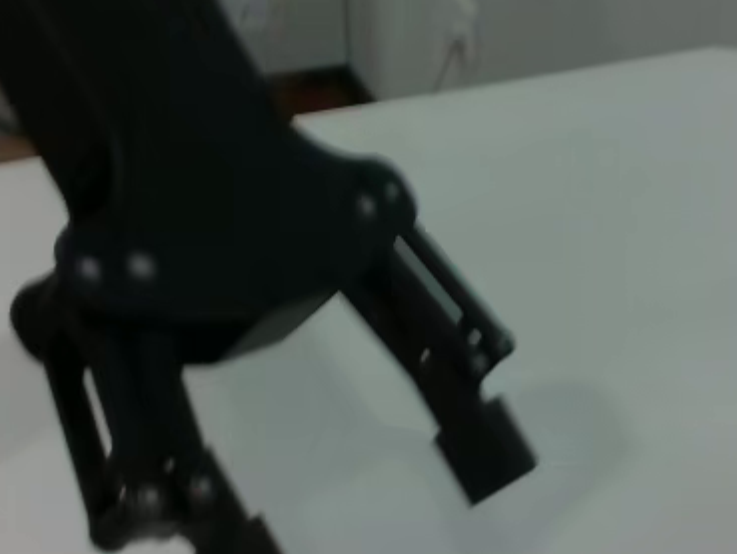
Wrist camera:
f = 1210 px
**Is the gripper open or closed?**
Open

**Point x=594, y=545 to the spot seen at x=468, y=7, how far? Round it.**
41 inches

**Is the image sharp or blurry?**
Blurry

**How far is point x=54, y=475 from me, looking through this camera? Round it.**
18 inches

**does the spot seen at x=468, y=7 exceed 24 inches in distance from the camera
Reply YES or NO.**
YES

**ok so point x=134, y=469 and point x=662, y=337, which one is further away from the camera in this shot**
point x=662, y=337

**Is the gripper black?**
Yes, it's black

